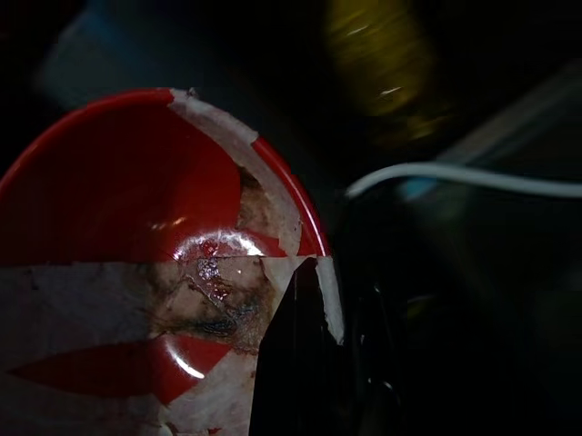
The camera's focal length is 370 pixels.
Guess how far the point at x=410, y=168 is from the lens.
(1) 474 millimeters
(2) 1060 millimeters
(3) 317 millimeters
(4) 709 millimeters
(3) 317 millimeters
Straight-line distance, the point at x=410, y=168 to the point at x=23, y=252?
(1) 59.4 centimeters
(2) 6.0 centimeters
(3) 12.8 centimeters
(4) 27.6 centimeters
(4) 27.6 centimeters
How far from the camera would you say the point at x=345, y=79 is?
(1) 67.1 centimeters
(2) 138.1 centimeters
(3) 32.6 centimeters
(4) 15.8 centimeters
(3) 32.6 centimeters
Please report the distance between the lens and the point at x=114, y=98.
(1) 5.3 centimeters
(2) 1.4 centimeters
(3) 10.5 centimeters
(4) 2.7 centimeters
(3) 10.5 centimeters
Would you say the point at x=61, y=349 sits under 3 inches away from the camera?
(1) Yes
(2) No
(2) No
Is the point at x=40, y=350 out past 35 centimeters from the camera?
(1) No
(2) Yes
(1) No
